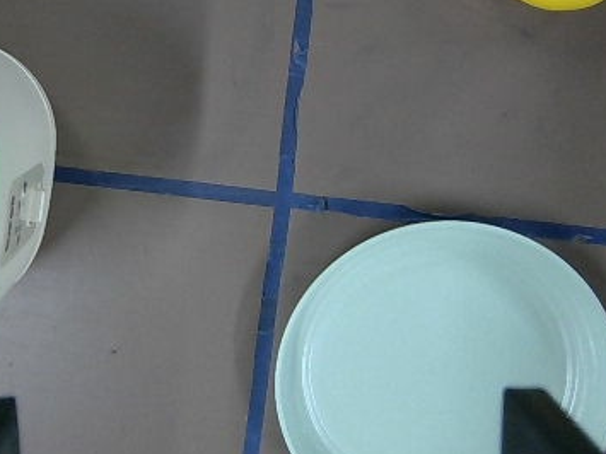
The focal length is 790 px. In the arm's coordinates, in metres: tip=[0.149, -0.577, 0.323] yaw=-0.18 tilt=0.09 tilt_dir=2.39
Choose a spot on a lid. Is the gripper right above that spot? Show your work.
Lid: at (441, 314)
Going straight down, the gripper lands at: (260, 193)
Error right in the picture ≈ 0.109 m
Error up in the picture ≈ -0.074 m
Picture right, in the arm's axes = (cos(yaw), sin(yaw)) = (cos(-0.18), sin(-0.18)) = (0.984, -0.179)
Picture up, in the arm's axes = (-sin(yaw), cos(yaw)) = (0.179, 0.984)
Move = error right * picture right + error up * picture up = 0.109 * (0.984, -0.179) + (-0.074) * (0.179, 0.984) = (0.094, -0.092) m
New position = tip + move = (0.149, -0.577) + (0.094, -0.092) = (0.243, -0.669) m
Distance to move = sqrt(0.094^2 + (-0.092)^2) = 0.132 m
Lined up (within 0.02 m)? 0.132 >= 0.02, so no
